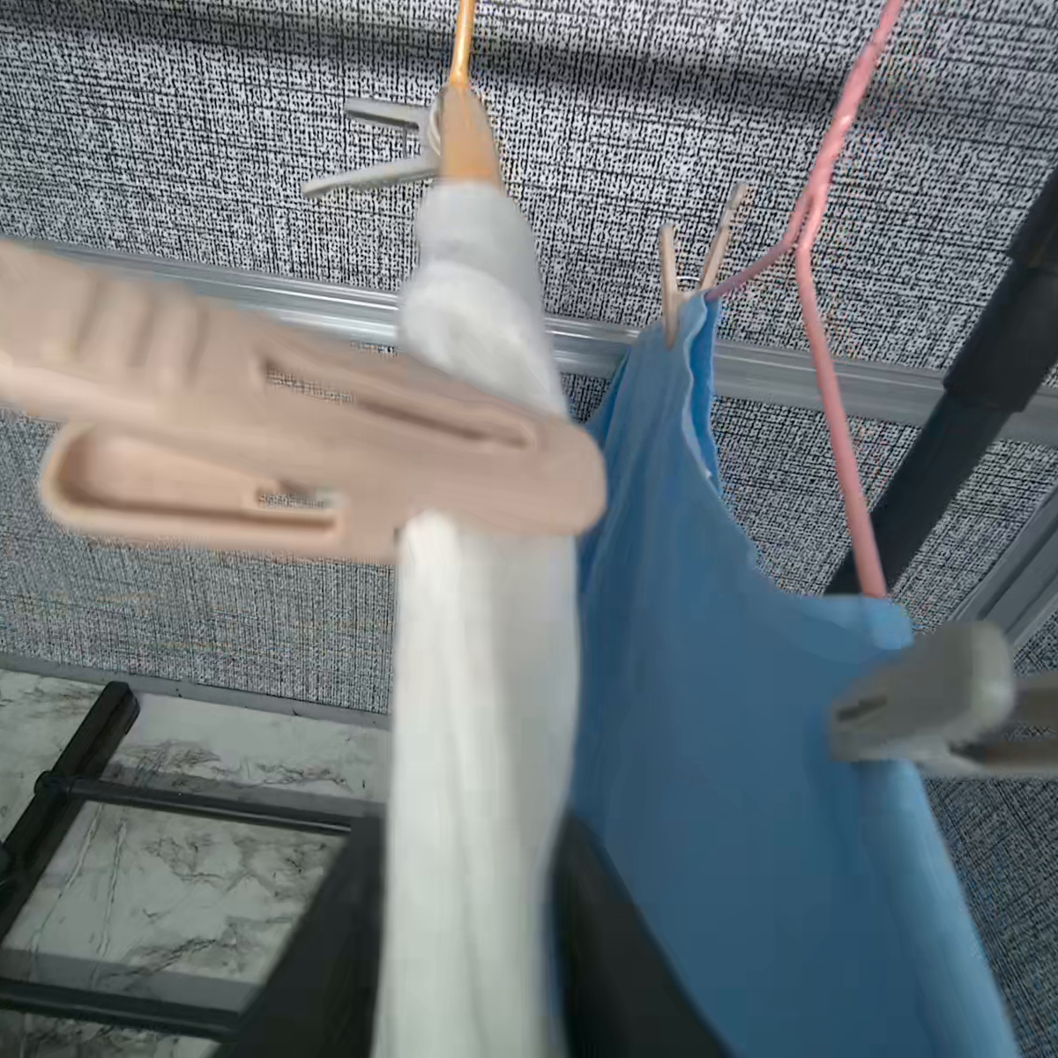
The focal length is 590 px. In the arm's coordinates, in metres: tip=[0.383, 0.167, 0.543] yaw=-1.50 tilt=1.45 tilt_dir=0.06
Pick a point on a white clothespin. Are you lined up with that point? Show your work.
White clothespin: at (942, 711)
Spot straight below the gripper: below the image
Error right in the image ≈ 0.072 m
Error up in the image ≈ 0.010 m
Image right, in the arm's axes = (cos(yaw), sin(yaw)) = (cos(-1.50), sin(-1.50)) = (0.071, -0.997)
Image up, in the arm's axes = (-sin(yaw), cos(yaw)) = (0.997, 0.071)
Move = error right * image right + error up * image up = 0.072 * (0.071, -0.997) + 0.010 * (0.997, 0.071) = (0.015, -0.071) m
Target = tip + move = (0.383, 0.167) + (0.015, -0.071) = (0.398, 0.096) m
Distance to move = sqrt(0.015^2 + (-0.071)^2) = 0.073 m
Lined up (within 0.02 m)? 0.073 >= 0.02, so no
